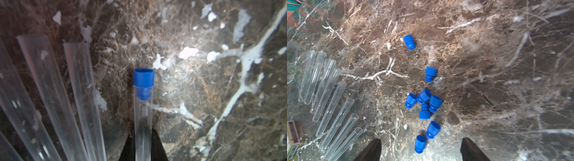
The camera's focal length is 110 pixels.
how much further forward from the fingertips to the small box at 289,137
About 0.149 metres.
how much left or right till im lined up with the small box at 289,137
0.374 metres left.
